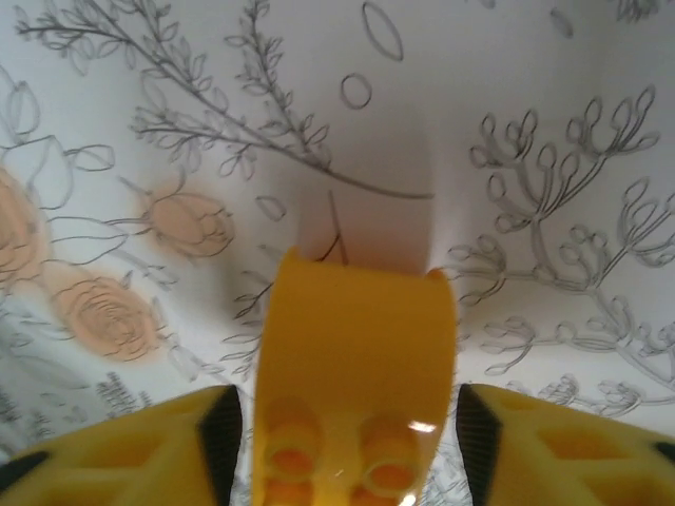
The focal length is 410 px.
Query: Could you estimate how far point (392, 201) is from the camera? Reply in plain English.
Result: Point (392, 201) appears at a camera distance of 3.5 in.
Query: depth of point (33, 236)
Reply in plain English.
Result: Measured from the camera, point (33, 236) is 3.9 in away.
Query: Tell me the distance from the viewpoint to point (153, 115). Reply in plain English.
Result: The estimated depth of point (153, 115) from the camera is 3.3 in.
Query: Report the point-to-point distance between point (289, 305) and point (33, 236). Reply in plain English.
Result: The Euclidean distance from point (289, 305) to point (33, 236) measures 2.9 in.
